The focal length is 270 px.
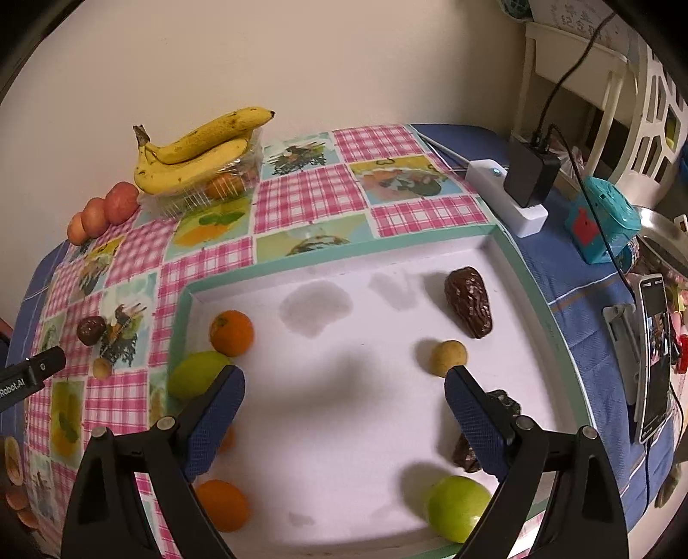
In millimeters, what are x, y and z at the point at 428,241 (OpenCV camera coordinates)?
(75, -47, 218)

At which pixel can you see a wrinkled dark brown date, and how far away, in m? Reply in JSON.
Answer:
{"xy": [469, 308], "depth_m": 0.178}

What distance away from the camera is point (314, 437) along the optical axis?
0.529 feet

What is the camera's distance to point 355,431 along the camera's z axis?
6.34 inches

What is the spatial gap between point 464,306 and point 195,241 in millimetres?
292

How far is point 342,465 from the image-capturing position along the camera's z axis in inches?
5.88

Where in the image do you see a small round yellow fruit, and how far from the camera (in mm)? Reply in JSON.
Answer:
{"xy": [447, 357], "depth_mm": 162}

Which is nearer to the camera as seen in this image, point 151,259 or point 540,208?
point 540,208

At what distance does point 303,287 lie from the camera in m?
0.227

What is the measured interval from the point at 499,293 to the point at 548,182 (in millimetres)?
142

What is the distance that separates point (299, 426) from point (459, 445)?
109 millimetres

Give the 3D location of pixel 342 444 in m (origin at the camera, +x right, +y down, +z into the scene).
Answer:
(0.000, 0.100, 0.157)

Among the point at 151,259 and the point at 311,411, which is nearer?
the point at 311,411

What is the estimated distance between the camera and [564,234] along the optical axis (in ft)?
0.785

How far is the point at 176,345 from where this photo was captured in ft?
0.602

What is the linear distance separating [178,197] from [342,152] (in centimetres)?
24.8

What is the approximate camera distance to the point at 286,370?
0.189 meters

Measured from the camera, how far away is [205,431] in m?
0.070
